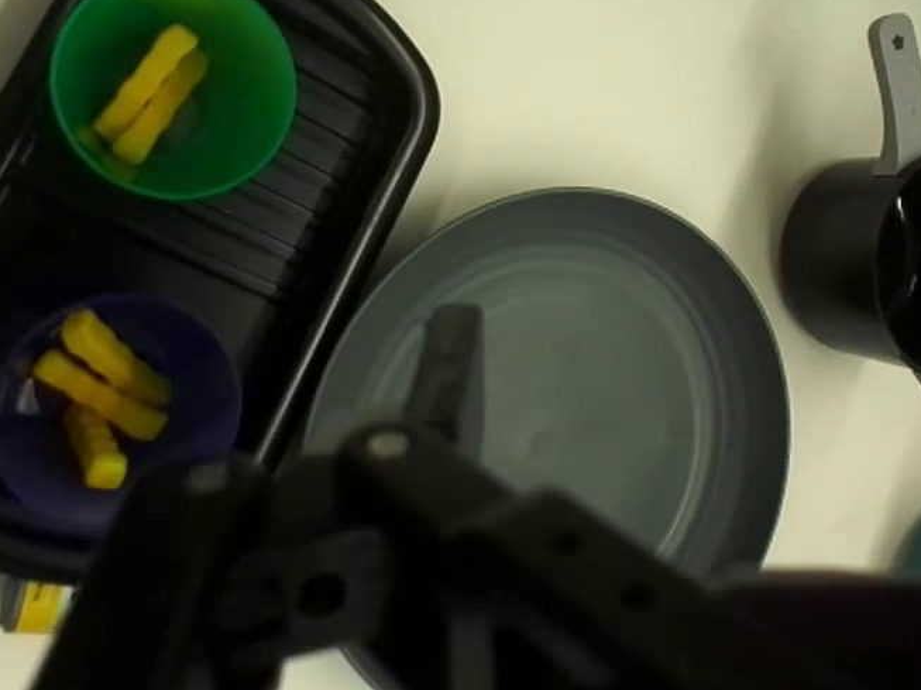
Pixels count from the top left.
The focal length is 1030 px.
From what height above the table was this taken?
about 44.7 cm
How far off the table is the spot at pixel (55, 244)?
about 0.0 cm
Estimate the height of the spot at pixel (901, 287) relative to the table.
about 1.9 cm
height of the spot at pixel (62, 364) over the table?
about 2.2 cm
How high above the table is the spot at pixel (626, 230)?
about 2.3 cm
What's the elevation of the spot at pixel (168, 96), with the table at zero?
about 2.5 cm
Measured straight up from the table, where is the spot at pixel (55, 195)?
about 0.0 cm
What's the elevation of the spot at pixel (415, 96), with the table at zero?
about 2.8 cm
